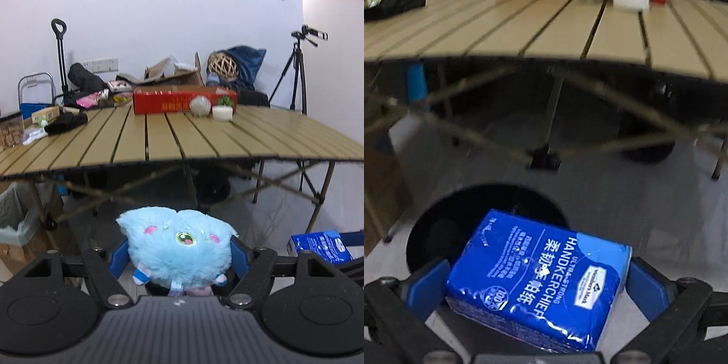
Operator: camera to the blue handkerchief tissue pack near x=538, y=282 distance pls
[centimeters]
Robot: 12.7 centimeters.
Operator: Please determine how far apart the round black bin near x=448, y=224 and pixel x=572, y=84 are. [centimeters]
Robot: 104.2 centimeters.
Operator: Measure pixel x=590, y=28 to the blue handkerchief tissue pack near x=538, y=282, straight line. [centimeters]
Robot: 33.3 centimeters.
